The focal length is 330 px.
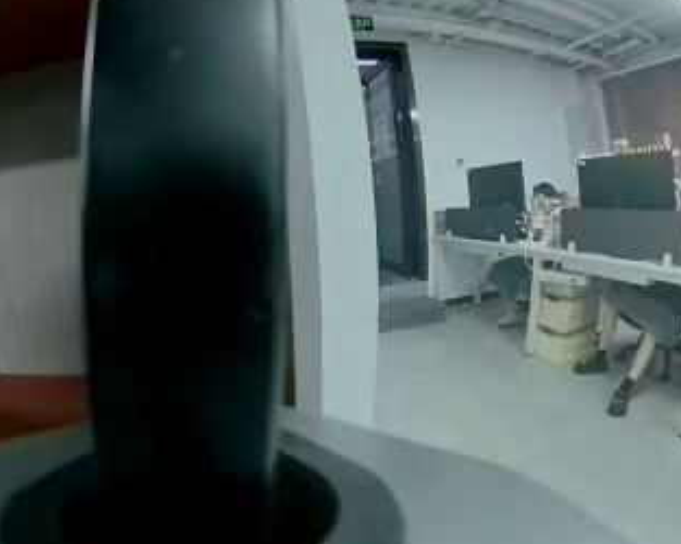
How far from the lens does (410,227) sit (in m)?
3.332

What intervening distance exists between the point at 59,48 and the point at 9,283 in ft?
0.635

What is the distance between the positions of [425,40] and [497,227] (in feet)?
6.232

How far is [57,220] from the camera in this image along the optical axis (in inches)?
7.06

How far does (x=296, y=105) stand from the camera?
0.114m

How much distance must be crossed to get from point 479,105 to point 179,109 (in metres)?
3.888

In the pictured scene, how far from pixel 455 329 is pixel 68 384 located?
2.985 m

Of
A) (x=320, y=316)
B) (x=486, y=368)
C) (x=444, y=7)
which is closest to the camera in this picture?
(x=320, y=316)

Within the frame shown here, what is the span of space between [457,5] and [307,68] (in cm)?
340.7

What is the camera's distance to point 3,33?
9.8cm

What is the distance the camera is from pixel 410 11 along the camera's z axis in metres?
2.556

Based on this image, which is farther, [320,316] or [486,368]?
[486,368]

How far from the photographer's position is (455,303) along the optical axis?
3352mm

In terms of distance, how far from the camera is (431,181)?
3.175 metres

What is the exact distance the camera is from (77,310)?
0.198 meters

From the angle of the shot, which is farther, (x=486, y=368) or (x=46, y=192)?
(x=486, y=368)

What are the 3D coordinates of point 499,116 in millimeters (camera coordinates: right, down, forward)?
(1741, -1521, 3347)

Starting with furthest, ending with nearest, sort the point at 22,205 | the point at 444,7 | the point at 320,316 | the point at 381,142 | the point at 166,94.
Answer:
the point at 381,142, the point at 444,7, the point at 22,205, the point at 320,316, the point at 166,94

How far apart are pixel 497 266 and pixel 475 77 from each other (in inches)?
73.88

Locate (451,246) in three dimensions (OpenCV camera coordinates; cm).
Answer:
(97.6, -20.5, 304.8)

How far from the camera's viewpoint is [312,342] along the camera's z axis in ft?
0.431

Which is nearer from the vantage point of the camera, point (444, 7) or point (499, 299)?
point (444, 7)

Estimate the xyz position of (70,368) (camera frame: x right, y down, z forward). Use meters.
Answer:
(-0.210, 0.089, 0.204)
